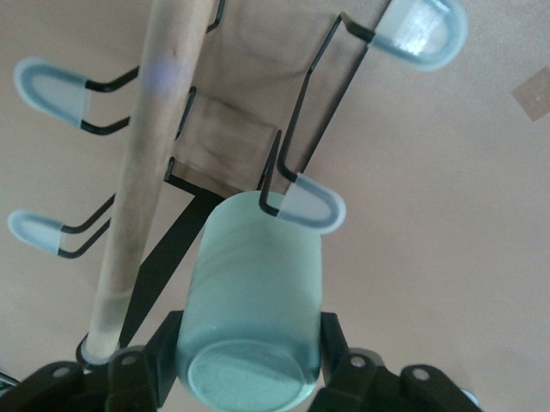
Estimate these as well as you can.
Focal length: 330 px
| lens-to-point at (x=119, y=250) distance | 0.118 metres |
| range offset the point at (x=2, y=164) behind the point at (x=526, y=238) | 0.046 metres |
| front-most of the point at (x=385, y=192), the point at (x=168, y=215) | the point at (x=385, y=192) |
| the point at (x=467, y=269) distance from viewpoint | 0.306 metres |
